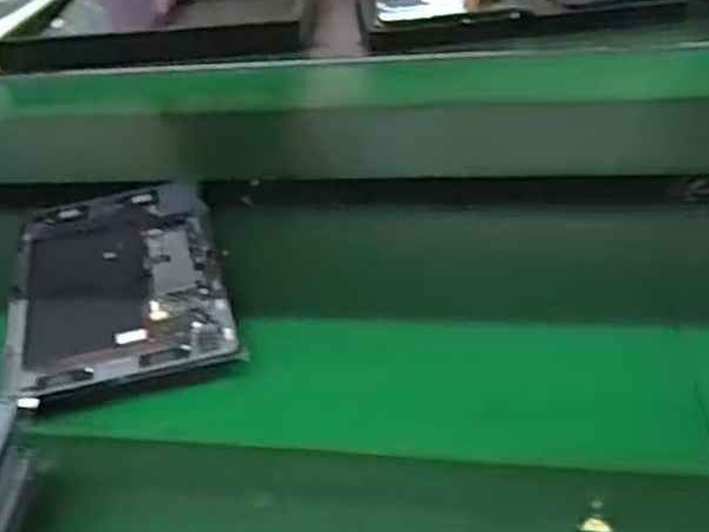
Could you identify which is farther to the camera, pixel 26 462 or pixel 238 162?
pixel 238 162

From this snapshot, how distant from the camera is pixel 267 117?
48.90 inches

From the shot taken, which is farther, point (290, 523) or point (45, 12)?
point (45, 12)

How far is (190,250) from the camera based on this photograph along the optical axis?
62.8 cm

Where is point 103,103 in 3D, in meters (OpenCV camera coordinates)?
(-0.386, -0.249, 1.189)

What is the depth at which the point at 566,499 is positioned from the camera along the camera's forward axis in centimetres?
44.1

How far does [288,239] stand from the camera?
67.5cm

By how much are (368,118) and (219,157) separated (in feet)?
0.83

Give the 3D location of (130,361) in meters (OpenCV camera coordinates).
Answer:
(-0.154, 0.065, 0.527)

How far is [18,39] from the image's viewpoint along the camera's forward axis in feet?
3.41

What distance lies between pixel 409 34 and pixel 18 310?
24.61 inches

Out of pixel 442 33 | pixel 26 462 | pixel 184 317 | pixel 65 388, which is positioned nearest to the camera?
pixel 26 462

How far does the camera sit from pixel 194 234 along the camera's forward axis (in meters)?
0.65

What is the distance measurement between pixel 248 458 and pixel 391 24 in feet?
2.29

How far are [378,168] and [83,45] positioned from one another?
45.8cm

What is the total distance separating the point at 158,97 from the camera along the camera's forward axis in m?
1.21

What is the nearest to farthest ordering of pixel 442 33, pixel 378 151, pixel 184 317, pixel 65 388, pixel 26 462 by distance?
pixel 26 462 → pixel 65 388 → pixel 184 317 → pixel 442 33 → pixel 378 151

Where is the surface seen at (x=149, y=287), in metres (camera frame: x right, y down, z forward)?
(-0.159, 0.017, 0.596)

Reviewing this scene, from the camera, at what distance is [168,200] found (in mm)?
695

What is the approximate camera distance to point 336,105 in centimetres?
119.1

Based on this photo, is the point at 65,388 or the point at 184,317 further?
the point at 184,317

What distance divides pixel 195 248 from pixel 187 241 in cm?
1.4

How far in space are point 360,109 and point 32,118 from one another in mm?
497
